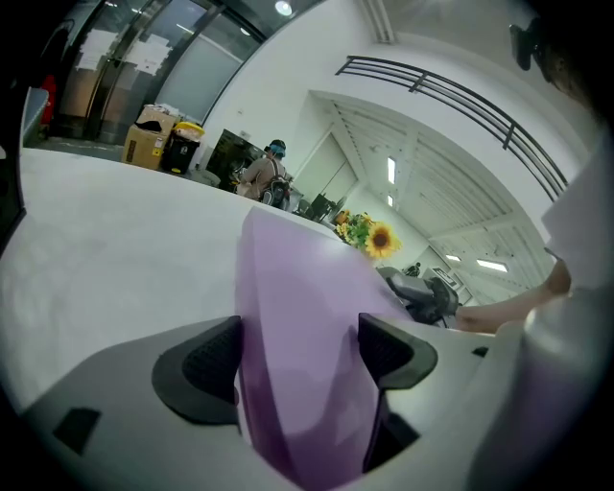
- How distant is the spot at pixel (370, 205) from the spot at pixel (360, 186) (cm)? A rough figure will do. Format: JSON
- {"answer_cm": 92}
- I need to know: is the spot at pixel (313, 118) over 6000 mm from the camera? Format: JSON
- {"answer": false}
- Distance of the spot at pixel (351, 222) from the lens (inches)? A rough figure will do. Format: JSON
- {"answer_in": 16}
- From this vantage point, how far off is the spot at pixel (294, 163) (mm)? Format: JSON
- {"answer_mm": 3213}
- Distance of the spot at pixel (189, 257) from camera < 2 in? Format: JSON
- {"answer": false}
